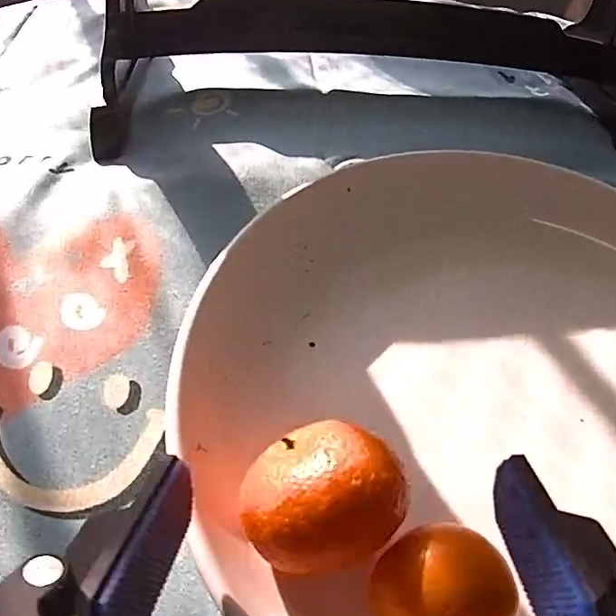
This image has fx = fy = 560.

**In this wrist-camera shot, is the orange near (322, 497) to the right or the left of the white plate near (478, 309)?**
left

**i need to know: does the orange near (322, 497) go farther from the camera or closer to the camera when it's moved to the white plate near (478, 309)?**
farther

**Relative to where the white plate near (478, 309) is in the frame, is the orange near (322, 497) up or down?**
down

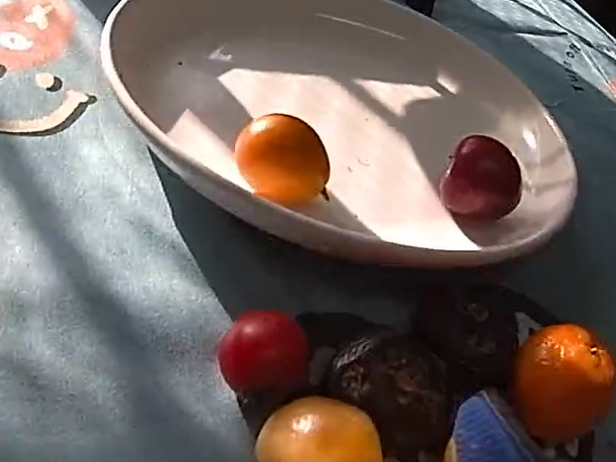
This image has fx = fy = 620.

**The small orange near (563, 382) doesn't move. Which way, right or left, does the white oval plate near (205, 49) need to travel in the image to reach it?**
right

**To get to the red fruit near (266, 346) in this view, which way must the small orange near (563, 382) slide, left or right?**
left

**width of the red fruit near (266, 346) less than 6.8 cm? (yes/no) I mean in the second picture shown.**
yes

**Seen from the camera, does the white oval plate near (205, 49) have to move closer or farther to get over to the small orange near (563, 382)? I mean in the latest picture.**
closer

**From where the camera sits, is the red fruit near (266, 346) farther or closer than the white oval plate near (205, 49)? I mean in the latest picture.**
closer

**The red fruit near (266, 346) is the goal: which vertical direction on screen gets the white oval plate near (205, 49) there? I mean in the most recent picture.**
down

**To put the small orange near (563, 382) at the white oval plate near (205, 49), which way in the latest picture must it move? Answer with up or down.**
up

